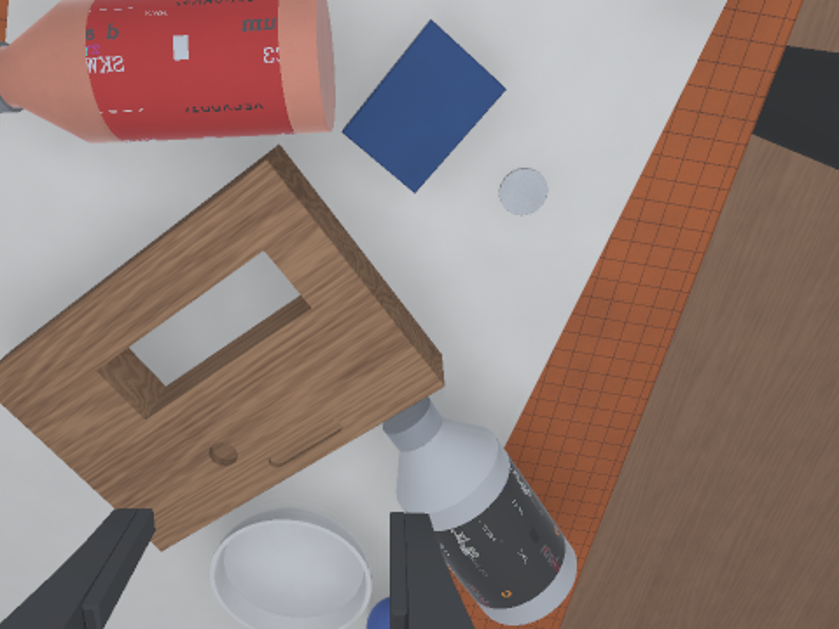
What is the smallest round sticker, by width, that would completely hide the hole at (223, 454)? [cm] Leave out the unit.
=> 1.6
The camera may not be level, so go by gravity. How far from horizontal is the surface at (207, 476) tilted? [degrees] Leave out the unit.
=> 0
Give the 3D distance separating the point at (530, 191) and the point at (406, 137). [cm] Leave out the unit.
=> 7.0
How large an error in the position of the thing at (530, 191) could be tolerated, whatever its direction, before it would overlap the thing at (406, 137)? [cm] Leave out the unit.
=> 3.1
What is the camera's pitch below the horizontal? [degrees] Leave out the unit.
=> 65
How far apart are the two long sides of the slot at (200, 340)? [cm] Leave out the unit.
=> 3.7
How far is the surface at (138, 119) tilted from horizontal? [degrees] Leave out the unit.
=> 36
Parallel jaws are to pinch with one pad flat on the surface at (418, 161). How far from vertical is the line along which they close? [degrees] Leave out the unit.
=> 0
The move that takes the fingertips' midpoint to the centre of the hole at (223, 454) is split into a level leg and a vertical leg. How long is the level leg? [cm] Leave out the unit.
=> 17.4
